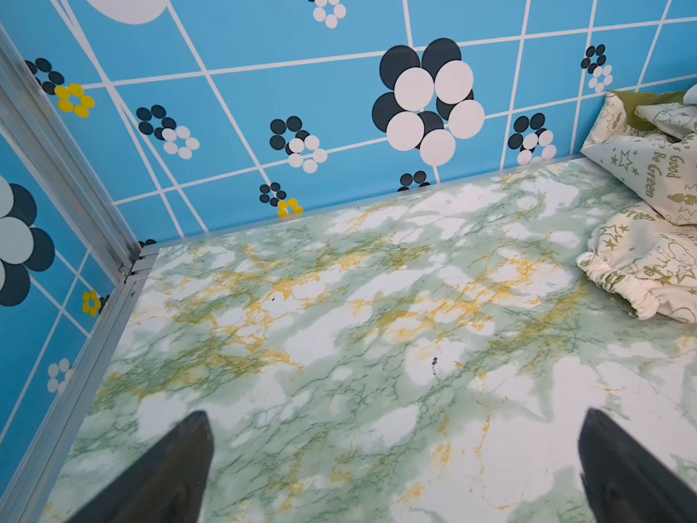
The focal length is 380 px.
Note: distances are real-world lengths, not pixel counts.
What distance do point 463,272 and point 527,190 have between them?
17.6 centimetres

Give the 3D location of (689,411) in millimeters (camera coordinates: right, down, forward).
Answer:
(262, 108, 274)

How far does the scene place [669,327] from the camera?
31.8cm

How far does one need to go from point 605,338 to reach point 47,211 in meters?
0.627

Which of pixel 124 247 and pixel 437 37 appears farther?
pixel 124 247

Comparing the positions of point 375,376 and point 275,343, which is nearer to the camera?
point 375,376

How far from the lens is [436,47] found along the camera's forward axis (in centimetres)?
45.7

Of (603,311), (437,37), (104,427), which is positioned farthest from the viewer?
(437,37)

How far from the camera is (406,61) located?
18.35 inches

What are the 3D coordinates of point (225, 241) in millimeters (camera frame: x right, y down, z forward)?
(-168, -30, 547)

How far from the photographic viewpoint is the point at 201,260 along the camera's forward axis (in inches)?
20.83

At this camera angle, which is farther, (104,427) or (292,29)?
(292,29)

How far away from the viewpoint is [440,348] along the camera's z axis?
1.173 feet

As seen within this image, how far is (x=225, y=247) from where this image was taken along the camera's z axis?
539 mm

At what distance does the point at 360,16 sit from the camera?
0.429 m

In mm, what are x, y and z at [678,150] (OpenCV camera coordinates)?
(350, -108, 351)

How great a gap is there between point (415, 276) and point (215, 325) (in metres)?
0.228

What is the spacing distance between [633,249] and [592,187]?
14.2 centimetres

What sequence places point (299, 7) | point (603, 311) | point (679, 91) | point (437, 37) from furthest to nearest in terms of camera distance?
point (679, 91) > point (437, 37) > point (299, 7) > point (603, 311)

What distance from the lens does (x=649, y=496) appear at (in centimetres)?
6.8

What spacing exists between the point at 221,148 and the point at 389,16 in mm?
276

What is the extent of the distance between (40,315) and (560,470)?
0.536m

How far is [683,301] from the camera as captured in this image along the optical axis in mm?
310
